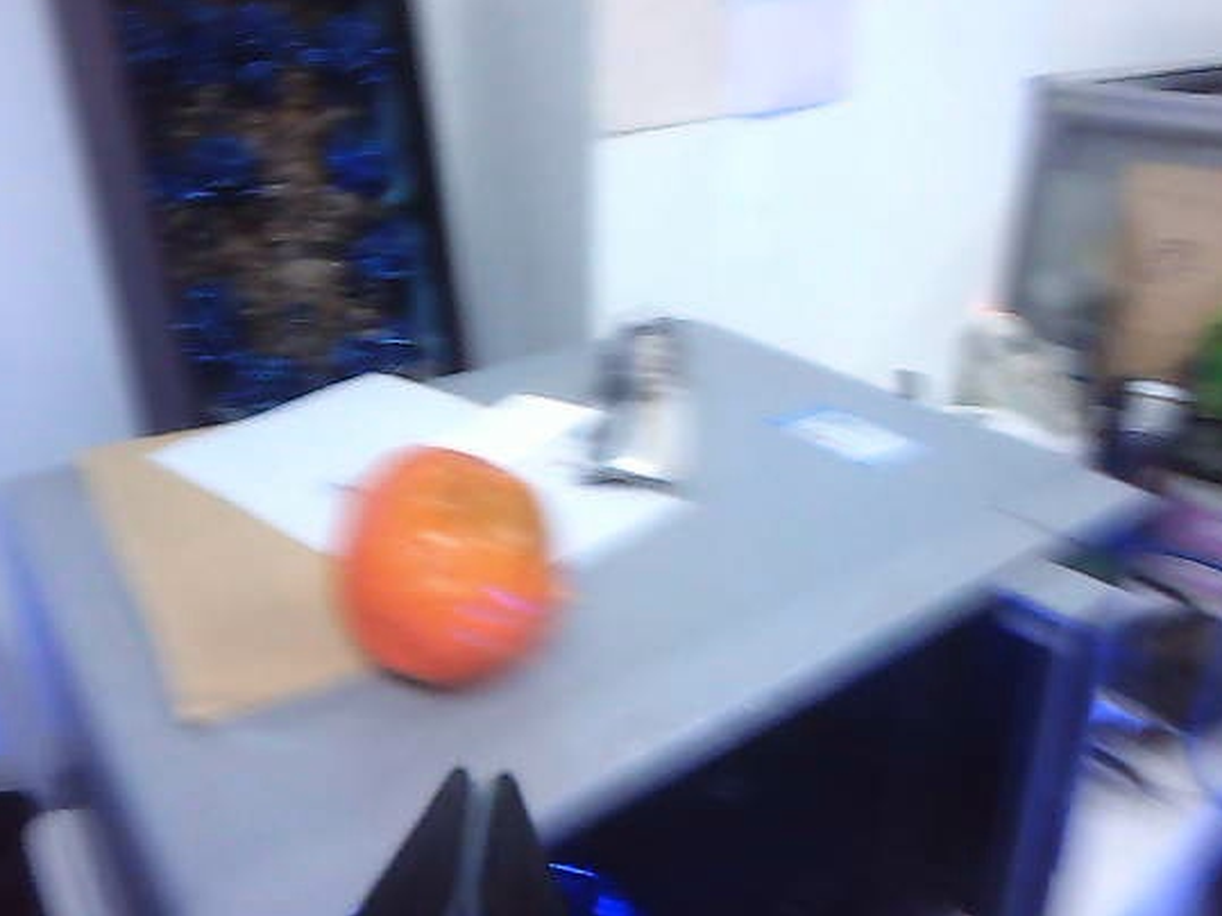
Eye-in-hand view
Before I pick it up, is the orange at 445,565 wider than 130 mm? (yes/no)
no
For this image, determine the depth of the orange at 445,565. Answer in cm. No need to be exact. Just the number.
31
